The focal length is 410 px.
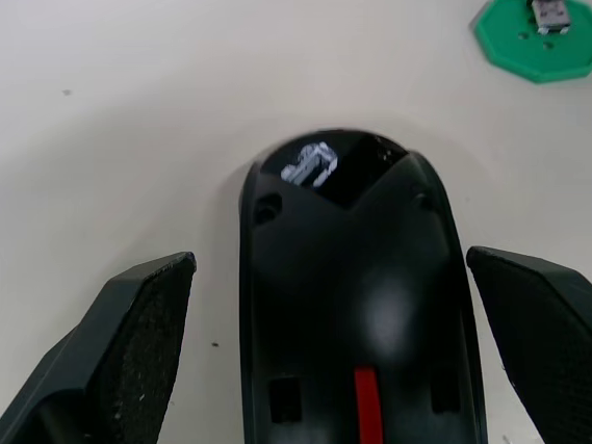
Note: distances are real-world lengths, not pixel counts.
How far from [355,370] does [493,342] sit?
54 millimetres

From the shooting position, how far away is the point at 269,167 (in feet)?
0.362

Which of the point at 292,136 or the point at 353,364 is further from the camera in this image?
the point at 292,136

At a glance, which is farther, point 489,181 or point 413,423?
point 489,181

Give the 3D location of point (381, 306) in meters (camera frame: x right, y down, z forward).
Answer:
(0.019, 0.019, 0.092)

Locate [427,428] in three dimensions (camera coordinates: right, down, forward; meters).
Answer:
(0.028, 0.044, 0.087)

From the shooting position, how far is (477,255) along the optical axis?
4.21 inches

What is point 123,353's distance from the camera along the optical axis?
0.202 feet

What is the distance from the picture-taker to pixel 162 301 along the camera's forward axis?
0.271ft

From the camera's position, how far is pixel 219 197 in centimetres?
13.6

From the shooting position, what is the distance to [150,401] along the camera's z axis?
2.84 inches

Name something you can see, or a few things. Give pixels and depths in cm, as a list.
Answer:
- receiver (551, 12): 16.4 cm

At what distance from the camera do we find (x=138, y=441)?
66 mm

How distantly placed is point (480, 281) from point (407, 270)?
2.4 cm

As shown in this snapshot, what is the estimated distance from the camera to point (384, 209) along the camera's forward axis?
0.104 metres

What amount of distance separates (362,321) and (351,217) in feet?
0.087

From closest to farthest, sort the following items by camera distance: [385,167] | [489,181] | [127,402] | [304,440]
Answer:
1. [127,402]
2. [304,440]
3. [385,167]
4. [489,181]

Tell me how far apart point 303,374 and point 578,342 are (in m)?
0.050
